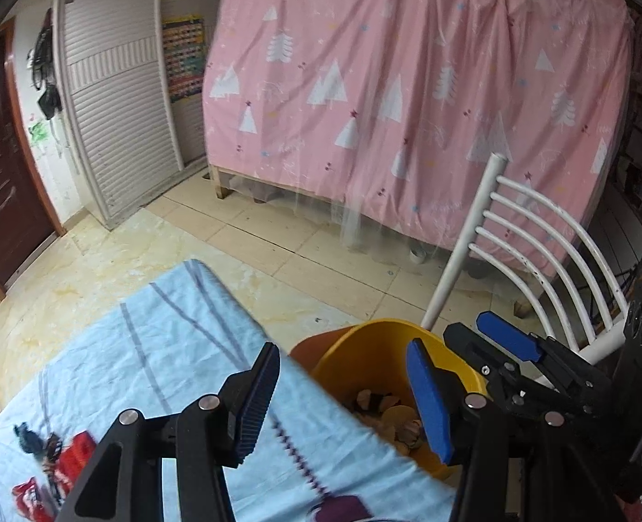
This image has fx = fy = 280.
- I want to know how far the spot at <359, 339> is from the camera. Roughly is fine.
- 39 cm
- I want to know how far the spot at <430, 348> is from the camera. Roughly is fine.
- 38 cm
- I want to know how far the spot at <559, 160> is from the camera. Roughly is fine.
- 74 cm
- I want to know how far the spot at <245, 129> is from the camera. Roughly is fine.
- 137 cm
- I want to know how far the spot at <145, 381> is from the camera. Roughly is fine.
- 21 cm
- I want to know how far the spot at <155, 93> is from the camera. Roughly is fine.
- 147 cm
